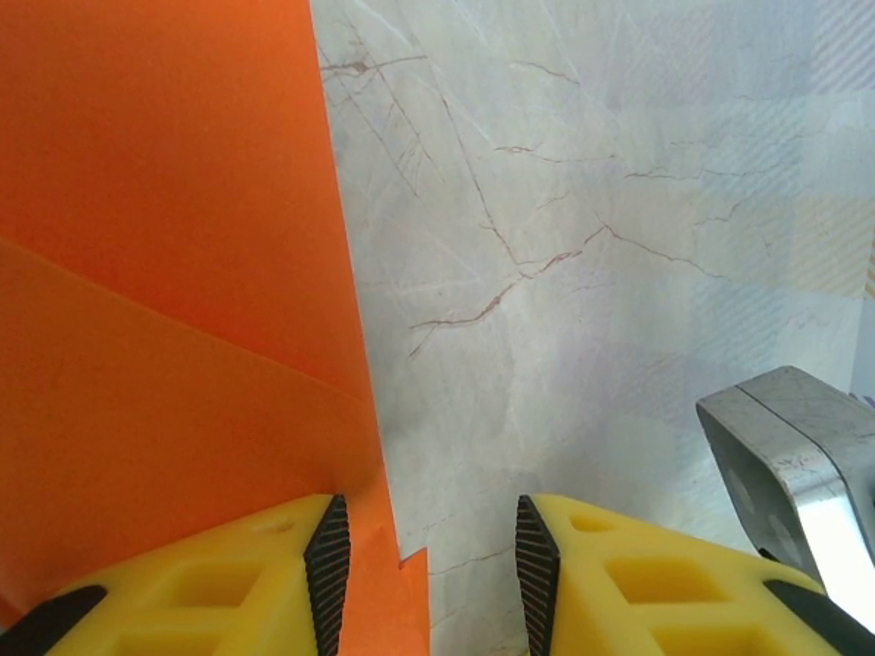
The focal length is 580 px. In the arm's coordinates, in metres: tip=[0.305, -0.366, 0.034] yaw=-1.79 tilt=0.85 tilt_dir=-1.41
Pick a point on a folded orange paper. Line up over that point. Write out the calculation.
Folded orange paper: pixel (143, 317)
Where the gripper would land: (369, 492)
Gap right in the picture ≈ -0.035 m
Gap up in the picture ≈ 0.037 m
Picture right, in the arm's axes = (cos(yaw), sin(yaw)) = (cos(-1.79), sin(-1.79)) = (-0.217, -0.976)
Picture up, in the arm's axes = (-sin(yaw), cos(yaw)) = (0.976, -0.217)
Move = gap right * picture right + gap up * picture up = -0.035 * (-0.217, -0.976) + 0.037 * (0.976, -0.217) = (0.044, 0.026) m
Target = tip + move = (0.305, -0.366) + (0.044, 0.026) = (0.349, -0.340) m
Length of the move = sqrt(0.044^2 + 0.026^2) = 0.051 m
Lined up to begin with (within 0.02 m)? 0.051 >= 0.02, so no
